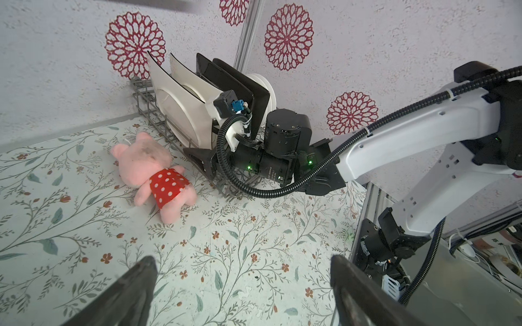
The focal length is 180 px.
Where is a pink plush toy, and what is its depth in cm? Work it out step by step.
Location: (144, 159)
Opposite edges: (136, 140), (176, 220)
Span in the image = sqrt((176 - 136)^2 + (220 - 140)^2) = 89 px
Physical span: about 18.9 cm
Depth = focal length * physical span / span in the image = 180 * 18.9 / 89 = 38.2 cm
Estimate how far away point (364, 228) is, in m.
0.551
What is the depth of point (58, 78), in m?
0.426
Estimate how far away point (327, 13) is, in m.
0.616
